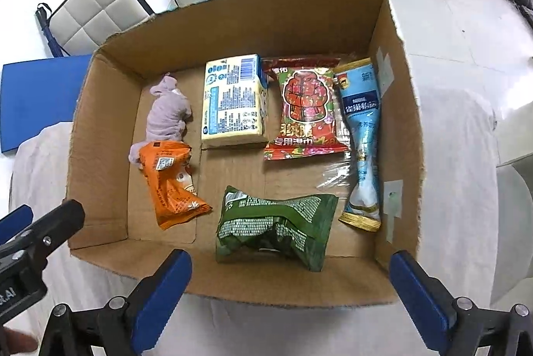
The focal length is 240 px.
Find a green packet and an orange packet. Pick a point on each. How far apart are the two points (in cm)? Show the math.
Green packet: pixel (276, 226), depth ≈ 18.9 cm
Orange packet: pixel (172, 184), depth ≈ 22.4 cm
Gap in the image plane ≈ 11.6 cm
Depth gap = 22.4 − 18.9 = 3.5 cm
Total distance = √(gap in the image plane² + depth gap²) = √(11.6² + 3.5²) = 12.1 cm
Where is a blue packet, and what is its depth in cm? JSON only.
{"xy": [363, 137], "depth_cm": 20.4}
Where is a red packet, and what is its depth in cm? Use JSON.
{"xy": [309, 110], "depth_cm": 21.5}
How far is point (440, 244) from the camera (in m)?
0.218
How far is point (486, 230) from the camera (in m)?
0.211
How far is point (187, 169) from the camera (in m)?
0.244
